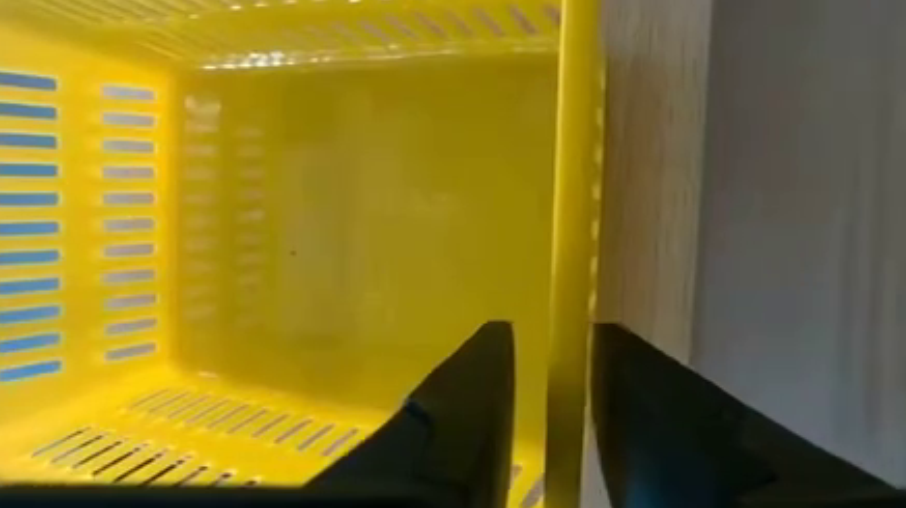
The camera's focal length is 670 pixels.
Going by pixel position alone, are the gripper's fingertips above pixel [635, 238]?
No.

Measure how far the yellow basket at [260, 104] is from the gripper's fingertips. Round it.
Straight-line range from the fingertips to the yellow basket: 12 centimetres.

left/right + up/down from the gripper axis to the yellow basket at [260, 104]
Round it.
The sideways and vertical offset from the gripper's axis to the yellow basket at [260, 104] is 8 centimetres left and 3 centimetres up.

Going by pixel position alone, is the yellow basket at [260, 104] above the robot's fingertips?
Yes.

